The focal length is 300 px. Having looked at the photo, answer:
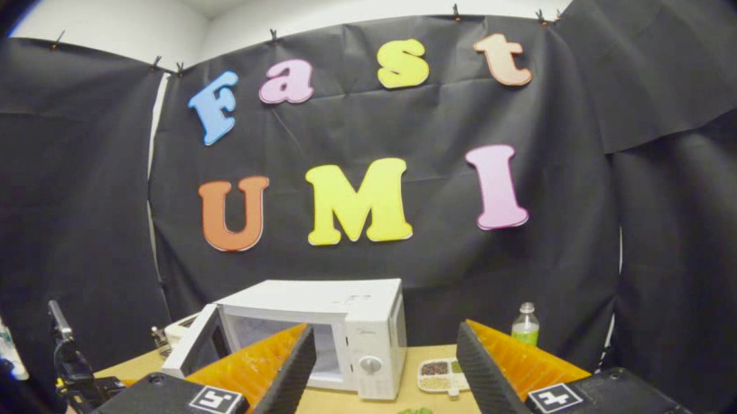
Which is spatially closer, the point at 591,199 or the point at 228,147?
the point at 591,199

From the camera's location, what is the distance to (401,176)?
3.130 ft

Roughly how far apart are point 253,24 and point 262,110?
881 mm

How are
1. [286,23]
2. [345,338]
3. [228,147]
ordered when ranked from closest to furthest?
[345,338] → [228,147] → [286,23]

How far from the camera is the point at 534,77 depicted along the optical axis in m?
0.861

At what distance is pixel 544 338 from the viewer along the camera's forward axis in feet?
2.573

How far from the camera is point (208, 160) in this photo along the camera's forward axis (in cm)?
103.8

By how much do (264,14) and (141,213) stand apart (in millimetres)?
1428

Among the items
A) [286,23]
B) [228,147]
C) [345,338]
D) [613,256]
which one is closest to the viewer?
[345,338]

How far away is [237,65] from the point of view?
109.3 cm

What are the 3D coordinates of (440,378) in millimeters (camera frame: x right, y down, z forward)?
(172, 468, 566)

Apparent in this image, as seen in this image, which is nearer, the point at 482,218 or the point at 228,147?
the point at 482,218

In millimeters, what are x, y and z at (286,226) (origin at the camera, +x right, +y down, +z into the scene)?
(-283, 77, 971)

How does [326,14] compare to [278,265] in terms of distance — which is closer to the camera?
[278,265]

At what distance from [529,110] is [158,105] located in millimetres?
1520

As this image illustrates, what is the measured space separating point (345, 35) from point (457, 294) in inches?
48.74

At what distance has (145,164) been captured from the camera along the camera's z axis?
87.5 centimetres

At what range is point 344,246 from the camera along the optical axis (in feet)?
3.155

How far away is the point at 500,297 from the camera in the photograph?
841 millimetres

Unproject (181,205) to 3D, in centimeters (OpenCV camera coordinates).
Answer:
(-77.6, -1.3, 101.6)

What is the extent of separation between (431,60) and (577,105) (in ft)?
1.958

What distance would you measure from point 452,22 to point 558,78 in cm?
51.7

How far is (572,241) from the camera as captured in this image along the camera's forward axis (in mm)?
794
